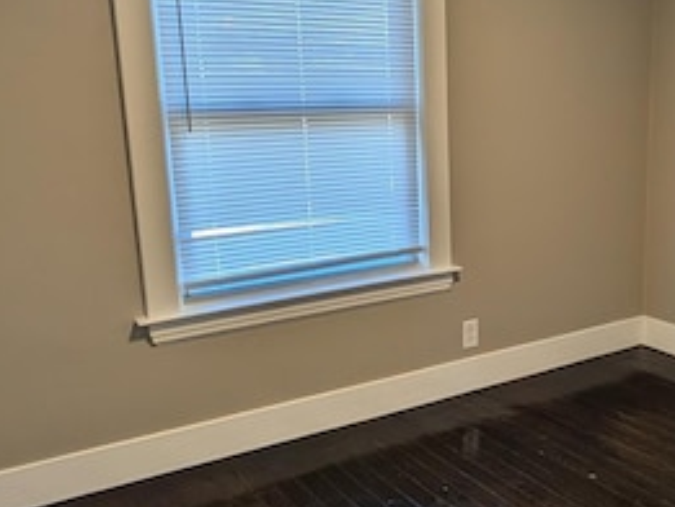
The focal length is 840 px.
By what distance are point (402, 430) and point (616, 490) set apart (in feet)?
3.21

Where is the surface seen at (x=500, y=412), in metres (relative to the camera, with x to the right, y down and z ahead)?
(0.72, 0.70, 3.62)

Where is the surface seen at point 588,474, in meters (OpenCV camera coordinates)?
(0.93, 0.82, 2.99)

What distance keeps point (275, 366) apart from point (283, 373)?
0.05 meters

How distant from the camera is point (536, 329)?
13.2 ft

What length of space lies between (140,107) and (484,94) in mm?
1431

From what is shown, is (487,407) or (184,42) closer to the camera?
(184,42)

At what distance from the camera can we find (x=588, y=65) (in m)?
3.88

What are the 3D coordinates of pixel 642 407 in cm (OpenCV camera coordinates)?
(135, 68, 354)

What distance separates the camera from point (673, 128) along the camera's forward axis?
3.99 metres

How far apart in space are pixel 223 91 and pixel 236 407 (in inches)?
46.9

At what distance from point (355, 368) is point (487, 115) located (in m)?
1.24

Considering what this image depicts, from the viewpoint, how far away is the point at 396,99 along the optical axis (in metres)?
3.48

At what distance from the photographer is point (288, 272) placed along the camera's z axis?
3.40m

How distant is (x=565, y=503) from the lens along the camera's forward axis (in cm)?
279

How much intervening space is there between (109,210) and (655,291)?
270 cm

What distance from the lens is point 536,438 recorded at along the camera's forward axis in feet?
10.9

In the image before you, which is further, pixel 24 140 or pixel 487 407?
pixel 487 407

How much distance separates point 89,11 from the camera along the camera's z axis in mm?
2948

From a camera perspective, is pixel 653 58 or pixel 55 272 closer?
pixel 55 272

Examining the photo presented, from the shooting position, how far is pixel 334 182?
3425 millimetres
